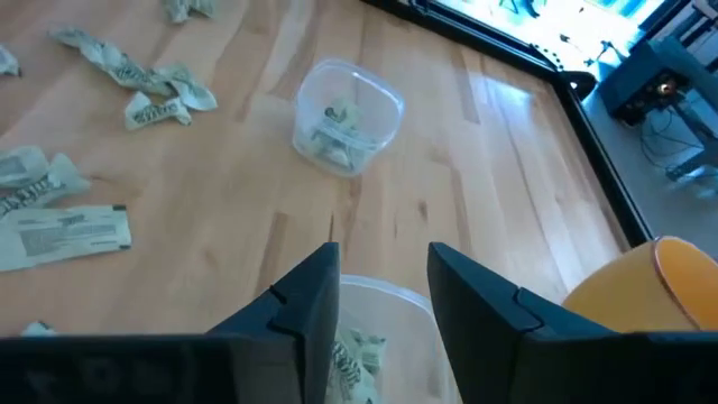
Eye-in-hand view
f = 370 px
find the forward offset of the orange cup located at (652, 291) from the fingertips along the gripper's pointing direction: 0.097 m
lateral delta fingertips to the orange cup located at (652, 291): right: 0.174 m
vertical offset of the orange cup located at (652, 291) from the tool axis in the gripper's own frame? down: 0.077 m
